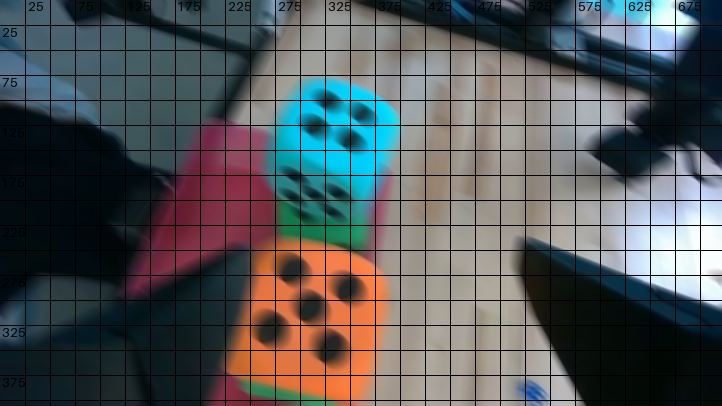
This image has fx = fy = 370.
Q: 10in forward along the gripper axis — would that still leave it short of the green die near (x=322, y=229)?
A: No.
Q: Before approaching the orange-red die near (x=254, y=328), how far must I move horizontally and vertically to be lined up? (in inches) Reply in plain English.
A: Lining the jaws up with the orange-red die near (x=254, y=328) requires a translation of 2.5in left and 2.8in down.
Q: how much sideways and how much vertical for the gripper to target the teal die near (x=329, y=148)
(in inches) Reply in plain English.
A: To center the teal die near (x=329, y=148) on the tool axis, the gripper moves 1.2in left and 0.1in up.
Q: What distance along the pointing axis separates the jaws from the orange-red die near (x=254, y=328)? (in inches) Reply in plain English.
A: Depth-wise, along the approach, the orange-red die near (x=254, y=328) lies in front of the fingers by 2.2in.
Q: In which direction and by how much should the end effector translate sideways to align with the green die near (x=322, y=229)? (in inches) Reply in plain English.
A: Measured sideways from the fingers, the position of the green die near (x=322, y=229) is 1.6in left.
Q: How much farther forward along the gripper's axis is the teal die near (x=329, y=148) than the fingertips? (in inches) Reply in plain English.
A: The approach depth from the fingertips to the teal die near (x=329, y=148) is about 5.7in.
